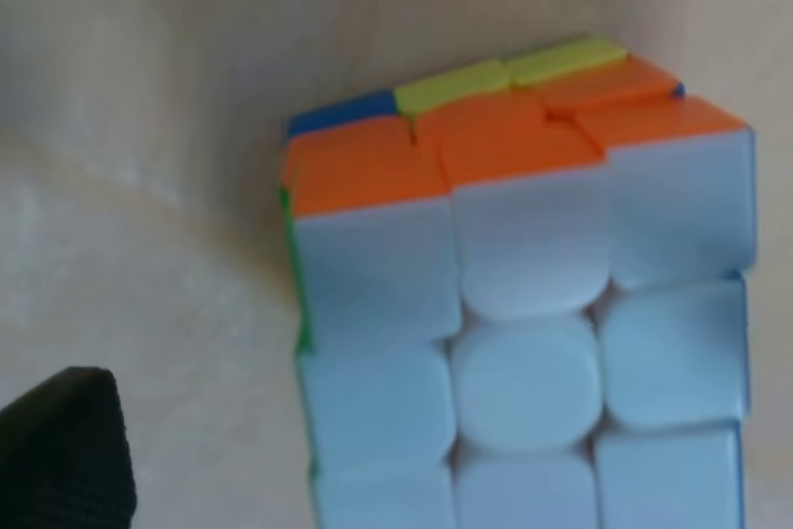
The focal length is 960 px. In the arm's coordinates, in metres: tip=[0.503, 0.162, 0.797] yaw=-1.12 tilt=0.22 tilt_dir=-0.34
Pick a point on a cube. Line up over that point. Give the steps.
Cube: pixel (525, 344)
Spot straight below the gripper: (519, 425)
Error right in the picture ≈ 0.000 m
Error up in the picture ≈ 0.013 m
Picture right, in the arm's axes = (cos(yaw), sin(yaw)) = (cos(-1.12), sin(-1.12)) = (0.436, -0.900)
Picture up, in the arm's axes = (-sin(yaw), cos(yaw)) = (0.900, 0.436)
Move = error right * picture right + error up * picture up = 0.000 * (0.436, -0.900) + 0.013 * (0.900, 0.436) = (0.012, 0.006) m
New position = tip + move = (0.503, 0.162) + (0.012, 0.006) = (0.515, 0.168) m
Distance to move = sqrt(0.012^2 + 0.006^2) = 0.013 m
Lined up already (within 0.02 m)? 0.013 < 0.02, so yes
